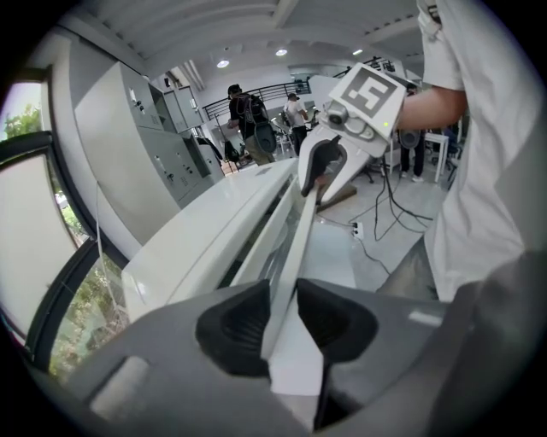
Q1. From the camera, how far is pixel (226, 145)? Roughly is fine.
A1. around 248 centimeters

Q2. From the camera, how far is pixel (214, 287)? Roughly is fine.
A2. around 10 centimeters

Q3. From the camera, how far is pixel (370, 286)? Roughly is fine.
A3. around 78 centimeters

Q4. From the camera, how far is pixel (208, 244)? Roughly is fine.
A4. around 12 centimeters

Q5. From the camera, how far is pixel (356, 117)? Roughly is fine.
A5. around 12 centimeters

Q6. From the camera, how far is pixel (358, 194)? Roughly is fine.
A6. around 170 centimeters

